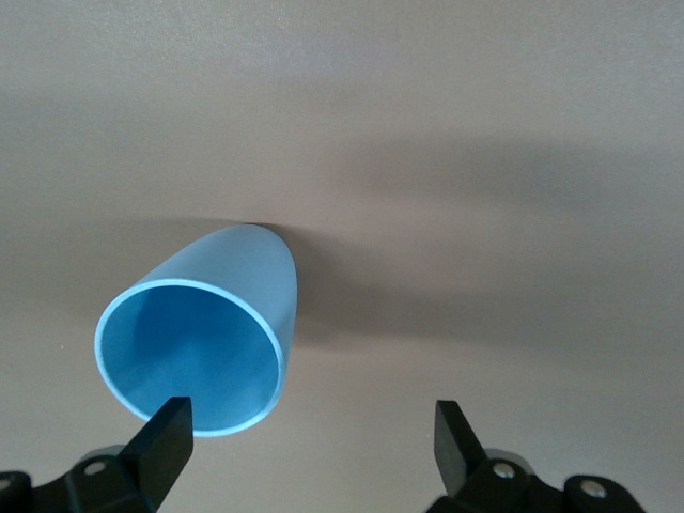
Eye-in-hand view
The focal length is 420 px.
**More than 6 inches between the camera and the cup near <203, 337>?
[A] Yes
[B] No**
[A] Yes

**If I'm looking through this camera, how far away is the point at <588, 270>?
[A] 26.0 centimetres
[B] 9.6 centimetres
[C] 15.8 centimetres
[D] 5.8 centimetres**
[A] 26.0 centimetres

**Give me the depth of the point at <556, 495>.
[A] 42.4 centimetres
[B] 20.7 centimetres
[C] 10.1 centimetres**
[C] 10.1 centimetres

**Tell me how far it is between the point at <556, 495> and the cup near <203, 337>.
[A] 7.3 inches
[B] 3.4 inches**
[A] 7.3 inches

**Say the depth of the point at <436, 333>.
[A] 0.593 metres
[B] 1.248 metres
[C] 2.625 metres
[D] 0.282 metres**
[D] 0.282 metres

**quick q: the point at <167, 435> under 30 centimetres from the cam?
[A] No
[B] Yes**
[B] Yes

